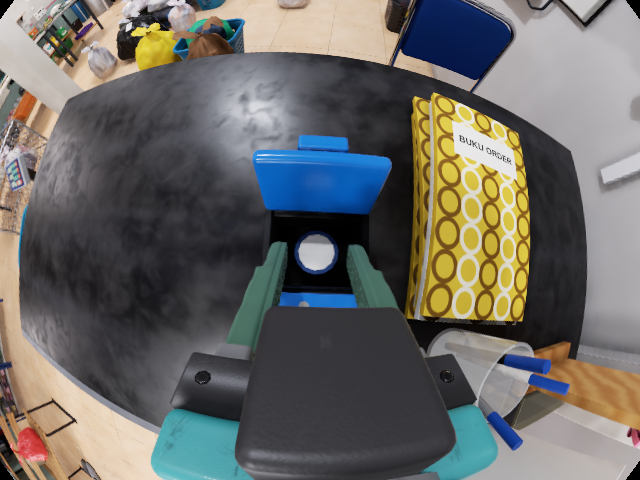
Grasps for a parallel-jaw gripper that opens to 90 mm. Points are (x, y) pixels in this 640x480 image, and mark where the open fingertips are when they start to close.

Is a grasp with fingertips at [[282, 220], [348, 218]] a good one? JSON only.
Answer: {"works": false, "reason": "slips"}

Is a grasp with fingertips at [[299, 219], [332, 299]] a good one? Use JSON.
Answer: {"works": false, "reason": "blocked"}

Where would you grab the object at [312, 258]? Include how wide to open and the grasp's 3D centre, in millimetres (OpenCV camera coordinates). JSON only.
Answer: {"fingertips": [[285, 244], [344, 265]], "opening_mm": 53, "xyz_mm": [-4, 13, 198]}

